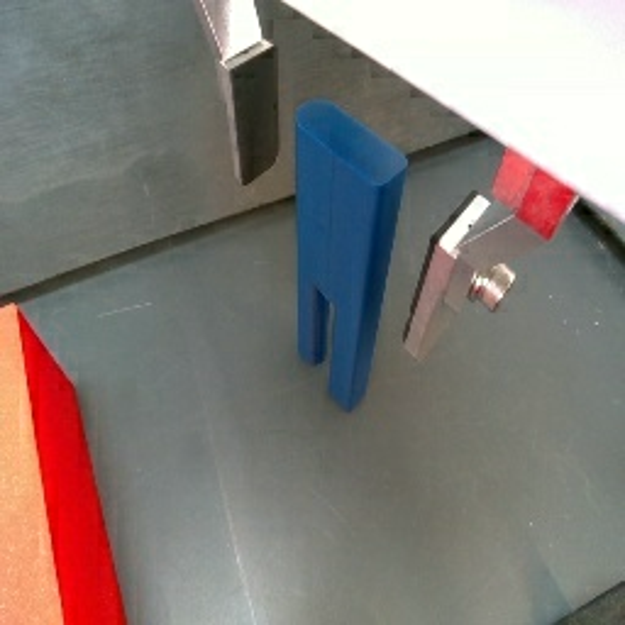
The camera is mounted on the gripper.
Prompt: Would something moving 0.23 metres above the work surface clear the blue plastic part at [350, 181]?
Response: yes

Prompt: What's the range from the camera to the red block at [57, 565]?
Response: 0.108 metres

